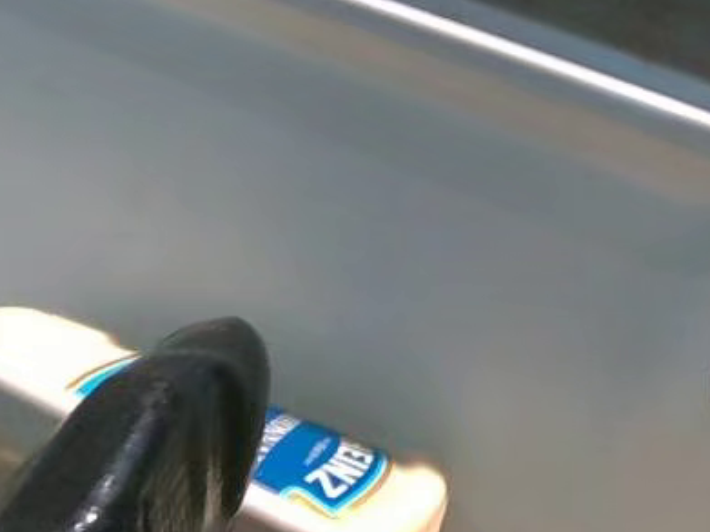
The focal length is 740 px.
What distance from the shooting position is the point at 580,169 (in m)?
0.141

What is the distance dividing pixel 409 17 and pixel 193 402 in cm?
10.4

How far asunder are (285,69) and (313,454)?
88 mm

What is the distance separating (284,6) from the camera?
0.536 ft

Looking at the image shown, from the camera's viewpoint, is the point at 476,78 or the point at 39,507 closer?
the point at 39,507

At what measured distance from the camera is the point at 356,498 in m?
0.164

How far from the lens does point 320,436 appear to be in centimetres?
17.5

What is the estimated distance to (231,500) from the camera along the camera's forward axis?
9.0 centimetres

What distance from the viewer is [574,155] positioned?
0.141 metres

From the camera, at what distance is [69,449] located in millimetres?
67

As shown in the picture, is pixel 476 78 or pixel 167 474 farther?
pixel 476 78

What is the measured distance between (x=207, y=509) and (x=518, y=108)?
0.099 meters

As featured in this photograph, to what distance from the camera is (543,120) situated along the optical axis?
0.469ft

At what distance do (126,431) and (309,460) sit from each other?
0.107 meters

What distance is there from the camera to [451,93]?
0.150m

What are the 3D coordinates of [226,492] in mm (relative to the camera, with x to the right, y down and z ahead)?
(-15, 27, 88)

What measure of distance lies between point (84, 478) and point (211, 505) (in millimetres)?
22

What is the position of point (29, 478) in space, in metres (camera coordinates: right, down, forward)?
(-0.028, 0.018, 0.065)

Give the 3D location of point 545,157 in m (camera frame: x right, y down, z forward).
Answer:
(0.038, -0.022, 0.144)
